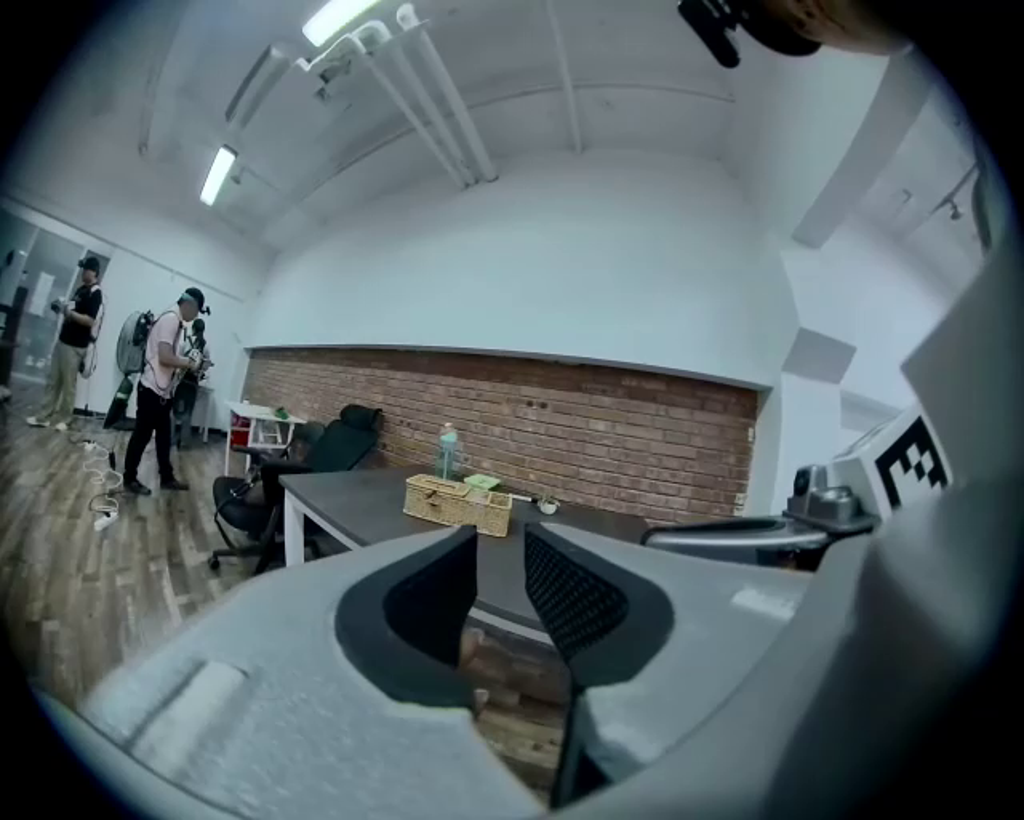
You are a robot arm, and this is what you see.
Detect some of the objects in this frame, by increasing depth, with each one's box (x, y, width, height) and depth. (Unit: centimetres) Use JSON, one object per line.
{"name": "wicker basket", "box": [403, 474, 109, 63], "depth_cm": 64.6}
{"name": "clear plastic bottle", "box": [435, 423, 23, 57], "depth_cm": 109.9}

